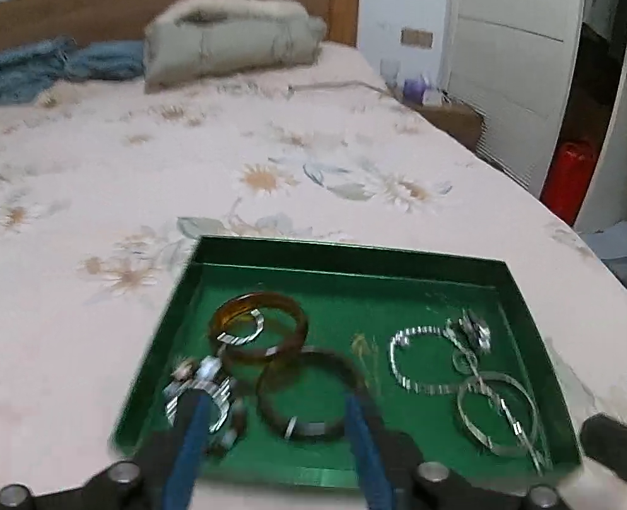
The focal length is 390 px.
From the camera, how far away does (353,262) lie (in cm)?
36.4

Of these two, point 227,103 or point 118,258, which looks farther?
point 227,103

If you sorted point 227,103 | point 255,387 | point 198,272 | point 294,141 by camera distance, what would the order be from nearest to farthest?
1. point 255,387
2. point 198,272
3. point 294,141
4. point 227,103

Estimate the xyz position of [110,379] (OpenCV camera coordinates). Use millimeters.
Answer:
(-149, 90, 247)

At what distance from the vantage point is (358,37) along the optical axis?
1.514 meters

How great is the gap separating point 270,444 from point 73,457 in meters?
0.134

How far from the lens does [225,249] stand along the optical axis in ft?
1.187

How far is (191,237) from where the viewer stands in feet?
1.316

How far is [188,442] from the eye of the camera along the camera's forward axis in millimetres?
87

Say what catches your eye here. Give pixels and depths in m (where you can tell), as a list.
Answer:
- pink floral sheet (63, 224): 0.415 m
- dark brown bangle (277, 416)
- silver chain bracelet (400, 370)
- beige fur-trimmed coat (234, 38): 0.968 m
- silver watch (195, 375): 0.252 m
- green tray (347, 258): 0.362 m

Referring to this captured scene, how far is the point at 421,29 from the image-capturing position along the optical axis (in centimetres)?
156.0

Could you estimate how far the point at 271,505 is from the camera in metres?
0.190

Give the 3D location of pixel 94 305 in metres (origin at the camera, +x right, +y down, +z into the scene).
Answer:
(-0.196, 0.042, 0.307)

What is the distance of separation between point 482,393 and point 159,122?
785 mm

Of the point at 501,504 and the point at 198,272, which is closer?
the point at 501,504

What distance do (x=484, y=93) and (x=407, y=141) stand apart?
3.388 ft

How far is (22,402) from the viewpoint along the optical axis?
0.703 feet

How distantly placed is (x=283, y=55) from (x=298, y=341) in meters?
0.994
